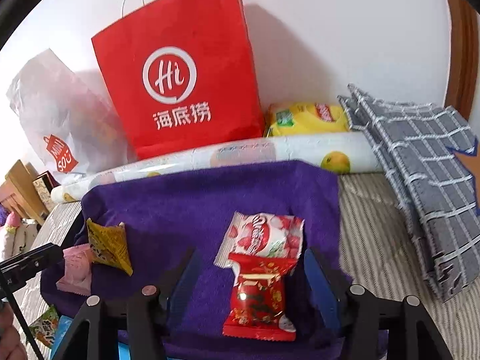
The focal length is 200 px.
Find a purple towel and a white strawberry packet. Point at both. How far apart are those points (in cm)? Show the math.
Purple towel: at (172, 213), depth ~ 24.4 cm
White strawberry packet: at (262, 234), depth ~ 18.2 cm
Offset across the image ~ 11.2 cm
Depth offset = 24.4 - 18.2 = 6.2 cm
Total distance = sqrt(offset across the image**2 + depth offset**2) = sqrt(11.2**2 + 6.2**2) = 12.8 cm
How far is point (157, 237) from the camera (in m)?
0.22
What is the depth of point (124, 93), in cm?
23.5
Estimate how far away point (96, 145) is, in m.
0.28
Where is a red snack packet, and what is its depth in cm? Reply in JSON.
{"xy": [257, 315], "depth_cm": 13.0}
